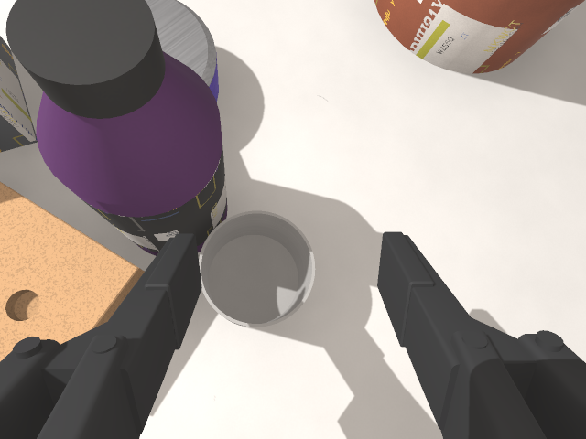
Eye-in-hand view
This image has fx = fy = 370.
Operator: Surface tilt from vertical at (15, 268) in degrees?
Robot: Roughly 90°.
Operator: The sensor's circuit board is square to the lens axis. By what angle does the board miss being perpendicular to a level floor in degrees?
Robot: Roughly 72°.
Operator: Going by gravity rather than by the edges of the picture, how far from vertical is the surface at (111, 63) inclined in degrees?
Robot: Roughly 90°.
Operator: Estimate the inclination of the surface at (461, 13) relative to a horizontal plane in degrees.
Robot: Roughly 87°.
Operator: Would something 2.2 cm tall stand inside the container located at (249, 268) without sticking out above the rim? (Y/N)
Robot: Y.
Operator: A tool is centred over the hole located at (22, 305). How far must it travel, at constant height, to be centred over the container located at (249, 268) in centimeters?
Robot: Roughly 9.2 cm.
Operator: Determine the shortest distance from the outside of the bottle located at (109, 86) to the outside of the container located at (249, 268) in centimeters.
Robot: Roughly 0.5 cm.
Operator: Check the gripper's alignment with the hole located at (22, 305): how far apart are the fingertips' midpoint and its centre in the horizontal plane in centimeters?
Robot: Roughly 10.0 cm.
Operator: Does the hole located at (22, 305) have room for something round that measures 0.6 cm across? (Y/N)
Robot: Y.
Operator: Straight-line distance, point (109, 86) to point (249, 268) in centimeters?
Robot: Roughly 13.0 cm.
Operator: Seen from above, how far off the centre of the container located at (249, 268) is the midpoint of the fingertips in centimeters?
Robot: Roughly 1.0 cm.
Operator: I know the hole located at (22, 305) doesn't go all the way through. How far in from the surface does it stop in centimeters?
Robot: Roughly 0.6 cm.
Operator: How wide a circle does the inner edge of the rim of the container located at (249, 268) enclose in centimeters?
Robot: Roughly 4.7 cm.
